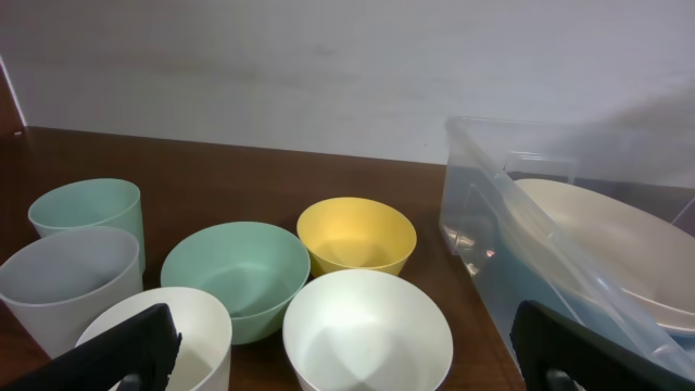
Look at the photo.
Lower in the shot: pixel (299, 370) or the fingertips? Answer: pixel (299, 370)
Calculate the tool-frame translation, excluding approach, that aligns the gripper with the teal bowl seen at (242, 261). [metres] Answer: left 0.105m, then down 0.138m
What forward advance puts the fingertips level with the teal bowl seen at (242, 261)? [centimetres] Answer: around 21.3cm
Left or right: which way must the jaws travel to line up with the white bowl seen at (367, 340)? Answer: right
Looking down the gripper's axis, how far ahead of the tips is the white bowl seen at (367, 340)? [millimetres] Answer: around 136mm
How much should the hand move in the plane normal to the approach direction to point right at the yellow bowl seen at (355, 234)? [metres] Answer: right 0.008m, then down 0.147m
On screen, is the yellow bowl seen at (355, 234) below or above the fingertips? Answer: above
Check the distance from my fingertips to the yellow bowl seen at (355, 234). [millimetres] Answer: around 314mm
